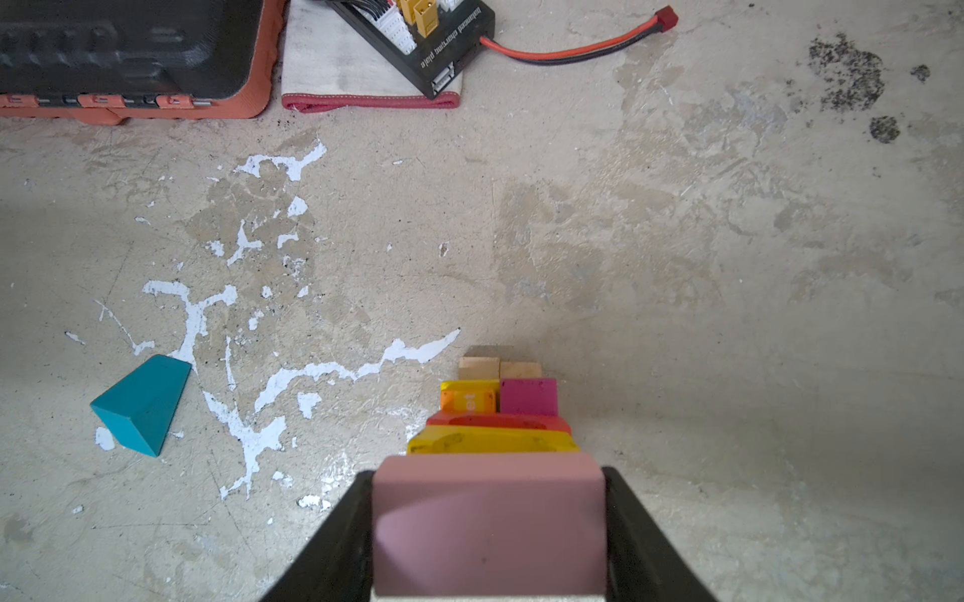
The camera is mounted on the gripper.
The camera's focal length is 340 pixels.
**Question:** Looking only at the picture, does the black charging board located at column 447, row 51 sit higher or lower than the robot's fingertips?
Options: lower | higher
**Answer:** higher

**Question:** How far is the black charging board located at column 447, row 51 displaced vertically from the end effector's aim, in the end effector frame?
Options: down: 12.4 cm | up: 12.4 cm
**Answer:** up: 12.4 cm

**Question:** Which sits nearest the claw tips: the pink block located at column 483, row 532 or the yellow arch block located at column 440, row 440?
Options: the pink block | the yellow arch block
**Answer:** the pink block

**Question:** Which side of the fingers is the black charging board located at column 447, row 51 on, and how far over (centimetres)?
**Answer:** Left: 1.9 cm.

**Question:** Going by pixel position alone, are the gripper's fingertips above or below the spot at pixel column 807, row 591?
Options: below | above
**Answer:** above

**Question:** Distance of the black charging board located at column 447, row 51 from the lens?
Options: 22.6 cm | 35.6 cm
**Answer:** 22.6 cm

